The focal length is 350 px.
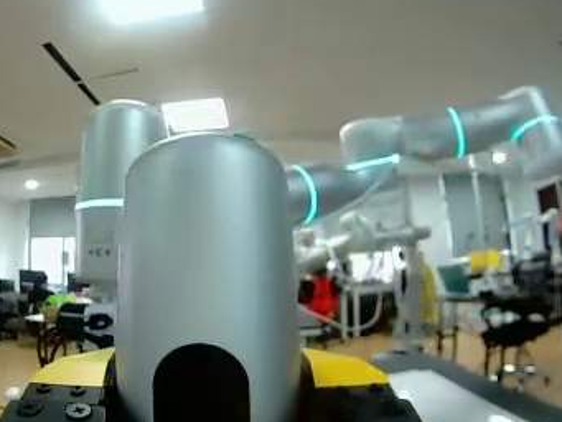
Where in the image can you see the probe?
(208, 342)

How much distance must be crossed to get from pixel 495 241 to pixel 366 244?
12.779 ft

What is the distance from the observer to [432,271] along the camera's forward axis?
15.673 feet

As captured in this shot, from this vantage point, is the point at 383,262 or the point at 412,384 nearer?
the point at 412,384

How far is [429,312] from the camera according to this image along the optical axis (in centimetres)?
369.9

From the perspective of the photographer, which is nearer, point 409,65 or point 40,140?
point 409,65

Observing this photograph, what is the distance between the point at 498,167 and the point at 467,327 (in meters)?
2.59

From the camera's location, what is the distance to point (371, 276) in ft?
15.97

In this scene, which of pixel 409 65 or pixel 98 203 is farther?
pixel 409 65

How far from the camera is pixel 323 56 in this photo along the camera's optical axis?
265.9 centimetres

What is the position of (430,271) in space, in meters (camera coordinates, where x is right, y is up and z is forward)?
(2.107, -0.822, 4.500)

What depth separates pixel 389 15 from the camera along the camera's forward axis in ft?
7.11

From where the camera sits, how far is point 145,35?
209.2 centimetres

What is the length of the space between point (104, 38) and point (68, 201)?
3.82 metres

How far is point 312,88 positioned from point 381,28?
0.98 m

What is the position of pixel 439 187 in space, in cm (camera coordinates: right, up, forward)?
(277.0, 39.1, 563.1)

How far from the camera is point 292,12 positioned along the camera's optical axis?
2.10m

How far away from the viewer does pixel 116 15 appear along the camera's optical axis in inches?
67.91
